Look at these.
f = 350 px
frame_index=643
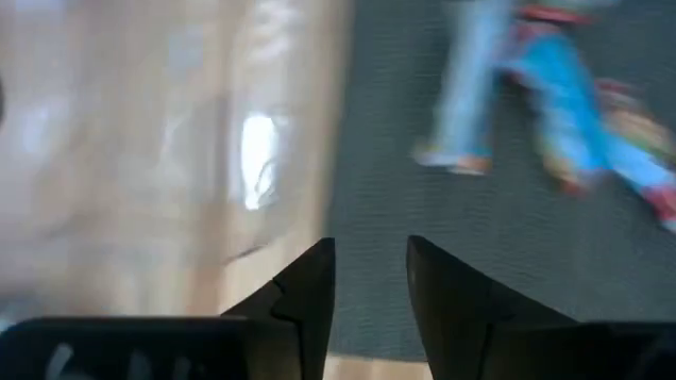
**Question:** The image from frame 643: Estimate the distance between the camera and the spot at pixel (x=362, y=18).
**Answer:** The spot at pixel (x=362, y=18) sits about 10.4 inches away.

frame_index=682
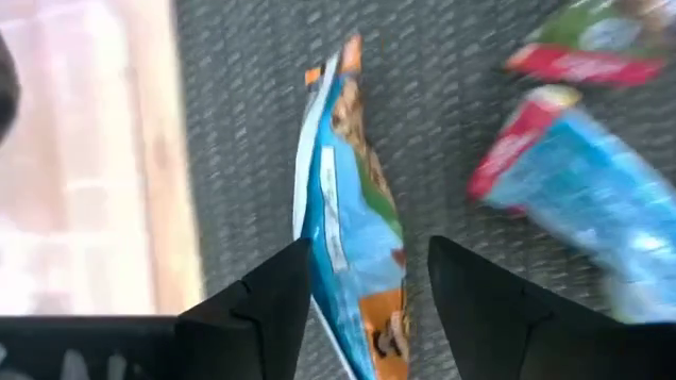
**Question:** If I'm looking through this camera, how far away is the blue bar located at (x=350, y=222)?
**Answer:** Roughly 4.1 inches from the viewpoint.

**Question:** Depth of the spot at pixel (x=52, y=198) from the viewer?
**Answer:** It's 6.5 inches away.

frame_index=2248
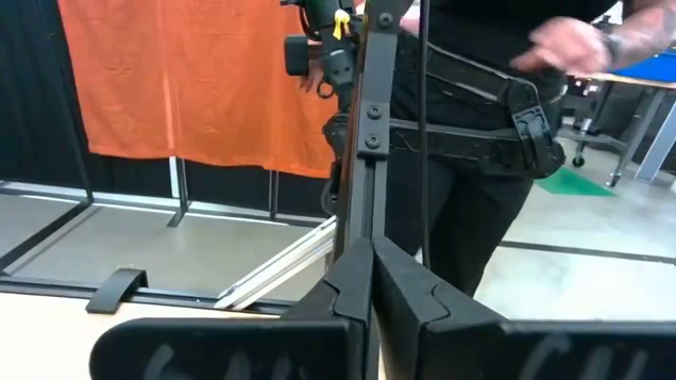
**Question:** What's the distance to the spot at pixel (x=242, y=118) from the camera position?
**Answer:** Roughly 69.0 inches.

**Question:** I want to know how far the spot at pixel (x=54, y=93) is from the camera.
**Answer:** I'd estimate 69.6 inches.

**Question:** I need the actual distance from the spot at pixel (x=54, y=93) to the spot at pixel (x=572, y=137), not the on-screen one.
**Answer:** It comes to 152.7 inches.

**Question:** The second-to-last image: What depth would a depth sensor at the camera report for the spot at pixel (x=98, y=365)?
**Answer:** I'd say 1.4 inches.

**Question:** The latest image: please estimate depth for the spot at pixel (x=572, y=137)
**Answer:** About 123.8 inches from the camera.

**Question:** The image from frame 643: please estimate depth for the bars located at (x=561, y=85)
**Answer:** It's roughly 9.4 inches from the lens.

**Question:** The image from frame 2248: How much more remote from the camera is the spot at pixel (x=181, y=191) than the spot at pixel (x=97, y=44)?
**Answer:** by 15.6 inches

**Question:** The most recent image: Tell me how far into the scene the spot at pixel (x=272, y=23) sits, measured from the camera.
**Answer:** Estimated at 60.5 inches.

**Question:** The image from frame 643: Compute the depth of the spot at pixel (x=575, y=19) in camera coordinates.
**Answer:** Close to 10.1 inches.

